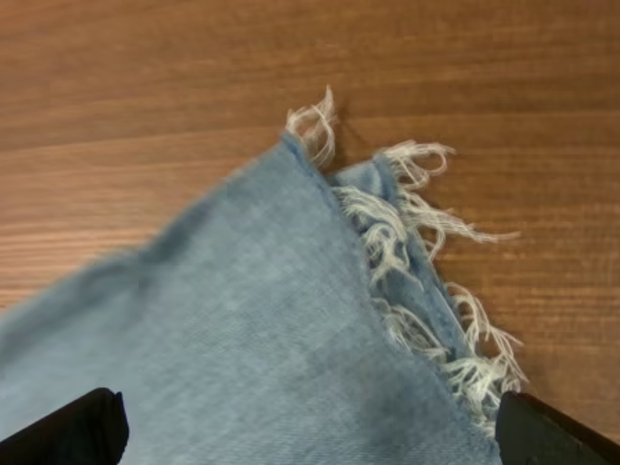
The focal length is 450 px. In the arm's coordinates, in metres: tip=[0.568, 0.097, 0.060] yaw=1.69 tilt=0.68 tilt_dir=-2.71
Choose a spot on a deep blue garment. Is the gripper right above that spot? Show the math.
Deep blue garment: at (270, 332)
Where the gripper would land: (358, 385)
Gap right in the picture ≈ -0.034 m
Gap up in the picture ≈ 0.018 m
Picture right, in the arm's axes = (cos(yaw), sin(yaw)) = (cos(1.69), sin(1.69)) = (-0.119, 0.993)
Picture up, in the arm's axes = (-sin(yaw), cos(yaw)) = (-0.993, -0.119)
Move = gap right × picture right + gap up × picture up = -0.034 × (-0.119, 0.993) + 0.018 × (-0.993, -0.119) = (-0.014, -0.036) m
New position = tip + move = (0.568, 0.097) + (-0.014, -0.036) = (0.554, 0.061) m
Distance to move = √((-0.014)² + (-0.036)²) = 0.039 m
Lined up (within 0.02 m)? 0.039 ≥ 0.02, so no
